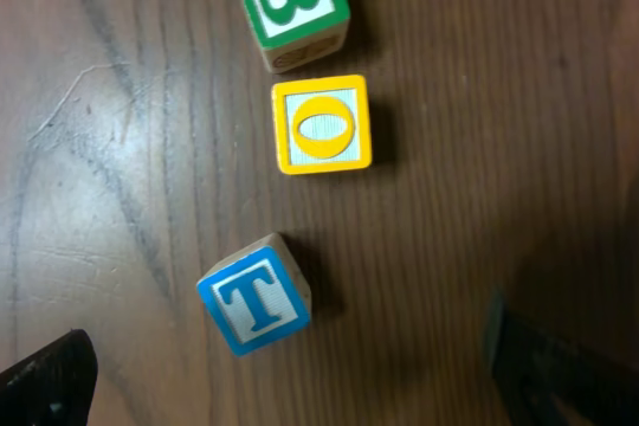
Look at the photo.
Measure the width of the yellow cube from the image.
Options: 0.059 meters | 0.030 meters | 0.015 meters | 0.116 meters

0.030 meters

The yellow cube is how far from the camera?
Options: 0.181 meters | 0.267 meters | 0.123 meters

0.123 meters

